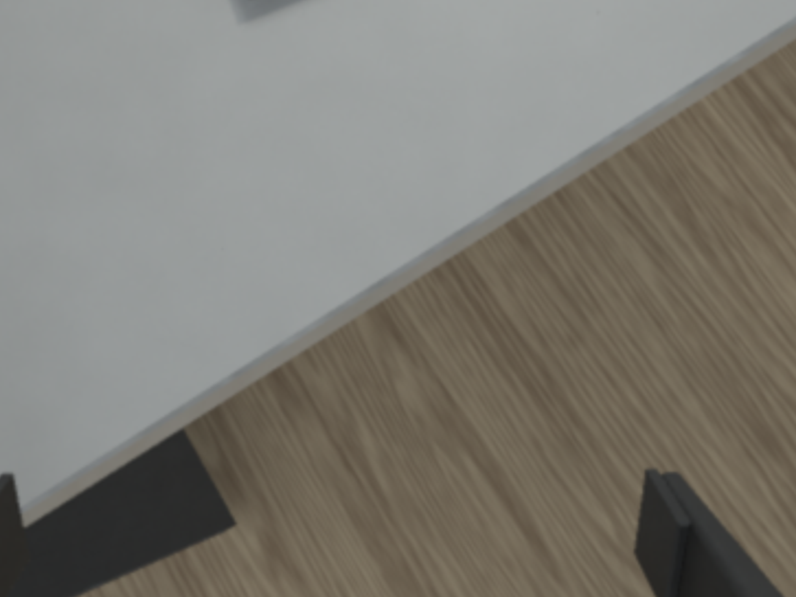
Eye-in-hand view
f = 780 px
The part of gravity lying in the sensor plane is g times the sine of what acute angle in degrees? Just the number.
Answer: 11
